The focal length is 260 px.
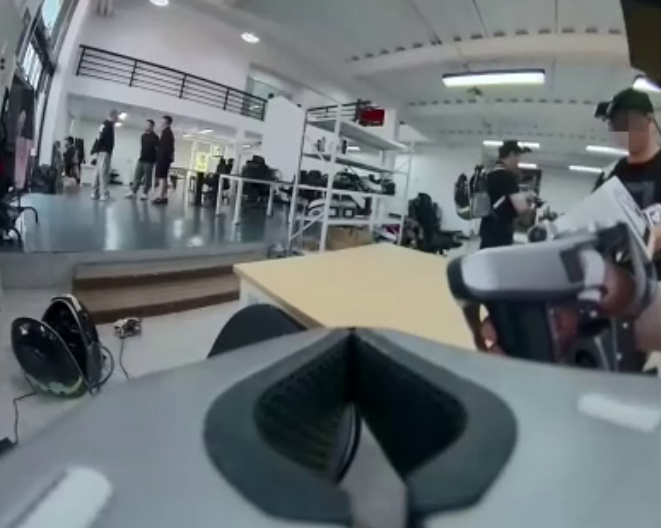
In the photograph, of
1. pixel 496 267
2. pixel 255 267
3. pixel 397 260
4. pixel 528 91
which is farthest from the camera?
pixel 528 91

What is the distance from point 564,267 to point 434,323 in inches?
23.03

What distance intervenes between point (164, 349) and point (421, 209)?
330.1 centimetres

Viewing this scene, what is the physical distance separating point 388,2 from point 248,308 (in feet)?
8.907

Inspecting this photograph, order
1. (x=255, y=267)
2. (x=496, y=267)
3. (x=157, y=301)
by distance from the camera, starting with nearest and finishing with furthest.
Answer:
(x=496, y=267) → (x=255, y=267) → (x=157, y=301)

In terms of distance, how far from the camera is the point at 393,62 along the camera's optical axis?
2450 mm

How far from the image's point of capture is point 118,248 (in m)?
1.987

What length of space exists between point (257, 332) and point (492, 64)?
348.5cm

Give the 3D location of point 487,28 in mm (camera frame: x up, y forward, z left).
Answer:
(2210, 1561, -1558)

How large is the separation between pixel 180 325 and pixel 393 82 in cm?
396.3

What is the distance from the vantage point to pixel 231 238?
2.965 meters

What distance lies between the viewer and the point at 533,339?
13.9cm

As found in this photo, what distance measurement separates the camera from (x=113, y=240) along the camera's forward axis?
213.7cm

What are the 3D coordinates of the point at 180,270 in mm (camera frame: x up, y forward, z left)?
(-101, 2052, 1259)

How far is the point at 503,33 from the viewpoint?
156.4 centimetres

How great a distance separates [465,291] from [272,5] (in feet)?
10.114

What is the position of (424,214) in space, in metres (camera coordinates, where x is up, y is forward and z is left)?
(0.662, 3.427, -1.321)

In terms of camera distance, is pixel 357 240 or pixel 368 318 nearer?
pixel 368 318

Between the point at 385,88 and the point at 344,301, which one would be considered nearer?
the point at 344,301

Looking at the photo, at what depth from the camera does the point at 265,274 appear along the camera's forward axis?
2.810 feet

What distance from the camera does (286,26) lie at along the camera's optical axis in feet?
6.771

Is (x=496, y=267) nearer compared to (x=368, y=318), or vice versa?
(x=496, y=267)

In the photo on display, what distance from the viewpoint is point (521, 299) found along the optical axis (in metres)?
0.134
